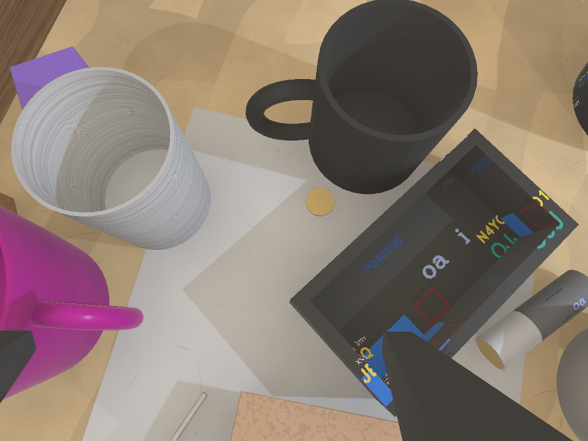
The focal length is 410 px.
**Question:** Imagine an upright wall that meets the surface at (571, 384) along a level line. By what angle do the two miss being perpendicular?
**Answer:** 85 deg

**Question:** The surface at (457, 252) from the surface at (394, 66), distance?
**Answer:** 4.6 in

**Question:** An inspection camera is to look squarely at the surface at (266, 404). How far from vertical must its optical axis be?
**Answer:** 14 deg

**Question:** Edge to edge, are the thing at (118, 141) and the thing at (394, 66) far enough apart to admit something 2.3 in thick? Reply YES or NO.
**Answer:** NO

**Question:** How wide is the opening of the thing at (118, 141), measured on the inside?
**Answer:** 2.5 in

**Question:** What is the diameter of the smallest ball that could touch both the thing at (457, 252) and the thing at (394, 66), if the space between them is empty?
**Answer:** 0.3 in

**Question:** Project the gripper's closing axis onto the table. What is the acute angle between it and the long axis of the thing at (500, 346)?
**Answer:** 33 deg

